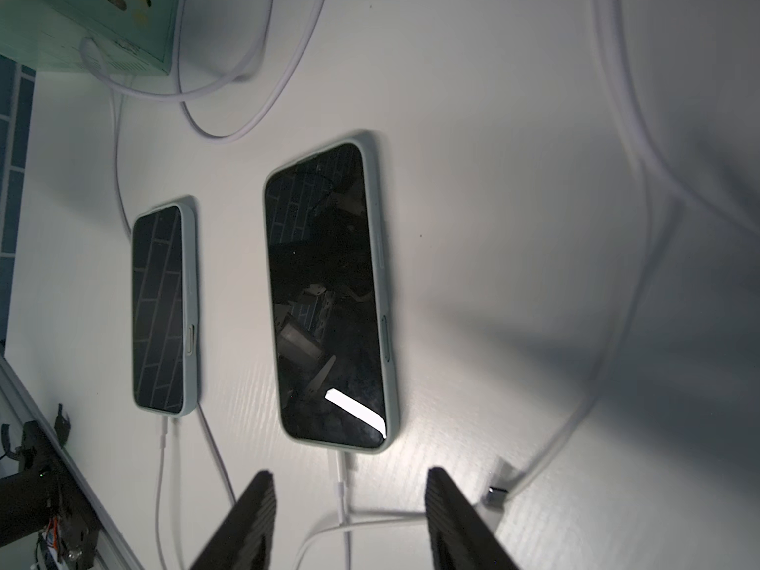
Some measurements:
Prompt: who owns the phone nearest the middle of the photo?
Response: can't tell from a photo

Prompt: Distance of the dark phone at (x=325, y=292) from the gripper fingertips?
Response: 99 mm

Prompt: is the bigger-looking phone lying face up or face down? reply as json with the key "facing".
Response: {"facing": "up"}

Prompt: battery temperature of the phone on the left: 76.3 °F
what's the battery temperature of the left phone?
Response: the left phone's battery is at 76.3 °F.

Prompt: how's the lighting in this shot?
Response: it's fairly dim and uneven, with shadowy areas on the right side.

